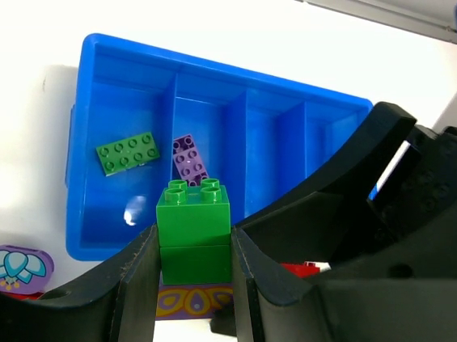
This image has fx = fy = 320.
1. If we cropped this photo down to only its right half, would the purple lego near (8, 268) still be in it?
no
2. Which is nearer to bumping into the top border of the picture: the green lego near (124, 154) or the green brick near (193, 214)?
the green lego
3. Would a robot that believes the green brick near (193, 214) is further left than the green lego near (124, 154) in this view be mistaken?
yes
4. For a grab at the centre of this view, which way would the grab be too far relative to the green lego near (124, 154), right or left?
right
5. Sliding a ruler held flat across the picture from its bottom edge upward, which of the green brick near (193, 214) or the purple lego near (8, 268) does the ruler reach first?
the purple lego
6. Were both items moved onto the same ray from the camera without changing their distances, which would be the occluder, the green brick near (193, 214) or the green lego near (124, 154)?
the green brick
